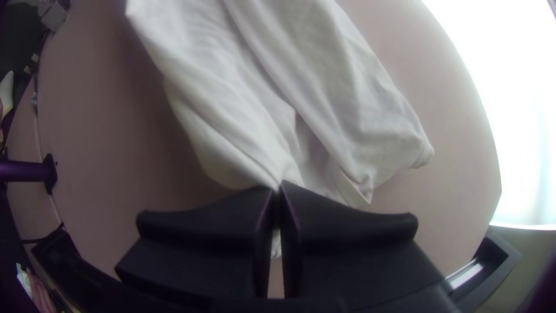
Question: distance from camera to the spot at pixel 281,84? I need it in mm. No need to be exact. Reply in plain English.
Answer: Seen from the camera, the spot at pixel 281,84 lies at a depth of 168 millimetres.

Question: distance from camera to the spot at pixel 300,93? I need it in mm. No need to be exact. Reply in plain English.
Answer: Seen from the camera, the spot at pixel 300,93 lies at a depth of 168 millimetres.

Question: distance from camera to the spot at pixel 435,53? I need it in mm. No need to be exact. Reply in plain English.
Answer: Seen from the camera, the spot at pixel 435,53 lies at a depth of 240 millimetres.

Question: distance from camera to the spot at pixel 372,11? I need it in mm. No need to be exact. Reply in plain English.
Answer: Seen from the camera, the spot at pixel 372,11 lies at a depth of 230 millimetres.

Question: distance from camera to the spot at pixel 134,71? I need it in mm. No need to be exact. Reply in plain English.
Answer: Seen from the camera, the spot at pixel 134,71 lies at a depth of 175 millimetres.

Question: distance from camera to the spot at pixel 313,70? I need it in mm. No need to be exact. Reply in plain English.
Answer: Seen from the camera, the spot at pixel 313,70 lies at a depth of 169 millimetres.

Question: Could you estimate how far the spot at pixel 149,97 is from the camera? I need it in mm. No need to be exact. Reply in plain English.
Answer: The distance from the camera to the spot at pixel 149,97 is 174 millimetres.

